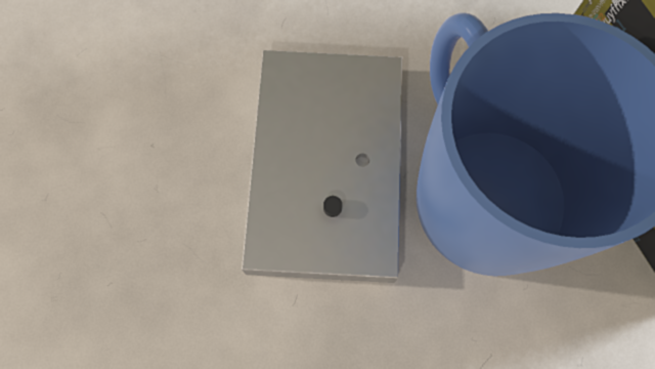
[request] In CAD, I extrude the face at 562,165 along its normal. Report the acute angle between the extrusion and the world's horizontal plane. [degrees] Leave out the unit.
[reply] 6
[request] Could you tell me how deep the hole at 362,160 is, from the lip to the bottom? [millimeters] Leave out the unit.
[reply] 6
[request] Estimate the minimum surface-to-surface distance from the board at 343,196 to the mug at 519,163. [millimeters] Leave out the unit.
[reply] 9
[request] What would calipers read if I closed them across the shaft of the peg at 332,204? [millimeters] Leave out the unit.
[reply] 9
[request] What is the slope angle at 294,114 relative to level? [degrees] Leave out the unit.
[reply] 0
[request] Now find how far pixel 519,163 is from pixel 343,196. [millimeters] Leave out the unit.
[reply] 95
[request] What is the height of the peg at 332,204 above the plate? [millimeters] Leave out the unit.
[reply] 6
